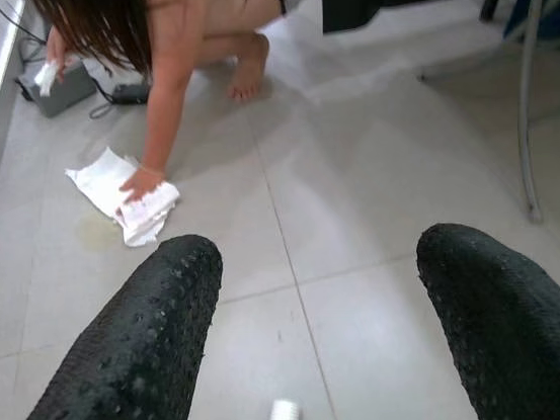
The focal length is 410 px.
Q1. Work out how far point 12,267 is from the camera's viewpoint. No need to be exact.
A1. 40in.

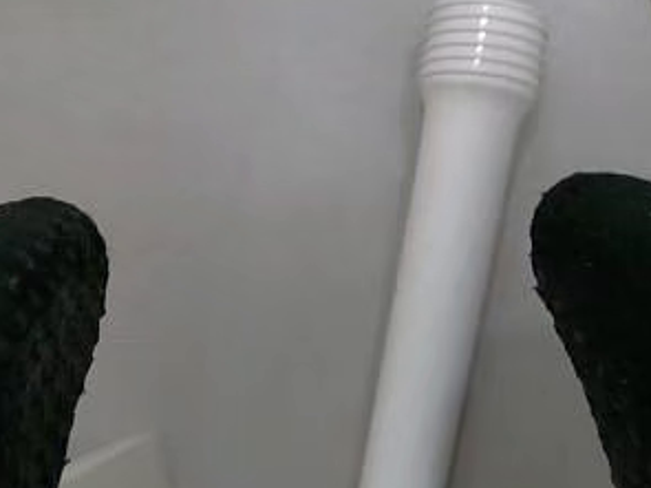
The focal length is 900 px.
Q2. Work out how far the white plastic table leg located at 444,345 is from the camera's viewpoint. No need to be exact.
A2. 17in.

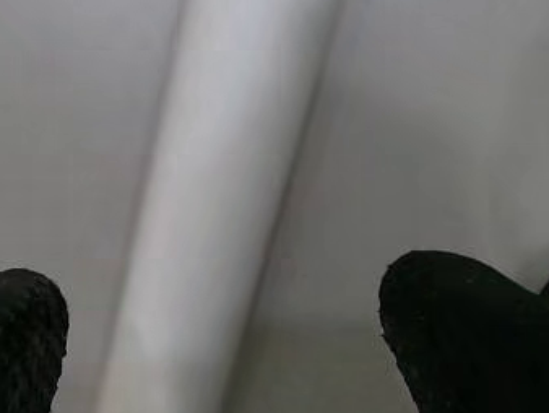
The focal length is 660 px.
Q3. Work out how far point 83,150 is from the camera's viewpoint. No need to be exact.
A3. 9in.

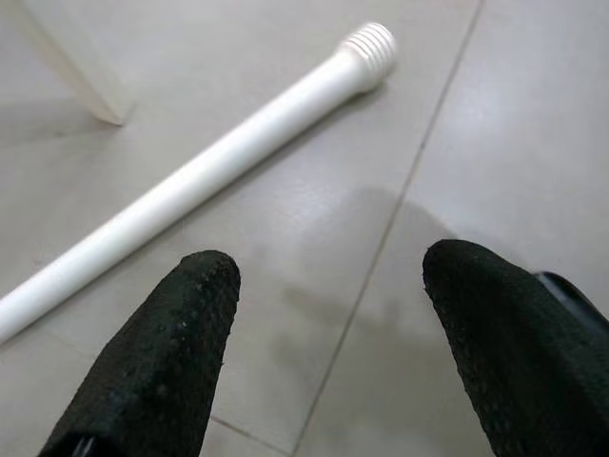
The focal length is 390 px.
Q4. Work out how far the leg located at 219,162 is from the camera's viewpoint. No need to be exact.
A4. 13in.

